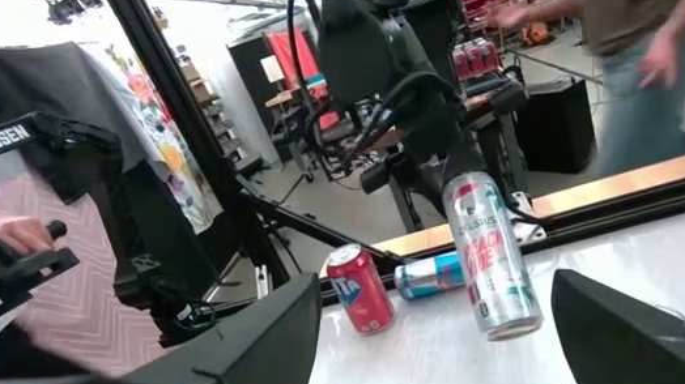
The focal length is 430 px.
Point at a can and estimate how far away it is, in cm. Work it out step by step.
Position in the image: (489, 252)
Edge pixels: (462, 174), (515, 335)
Span in pixels = sqrt((515 - 462)^2 + (335 - 174)^2) = 169 px
Physical span ≈ 15.6 cm
Distance = focal length * physical span / span in pixels = 430 * 15.6 / 169 = 39.7 cm
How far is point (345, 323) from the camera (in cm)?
66.9
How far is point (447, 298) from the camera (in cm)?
63.3
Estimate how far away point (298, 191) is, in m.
4.46
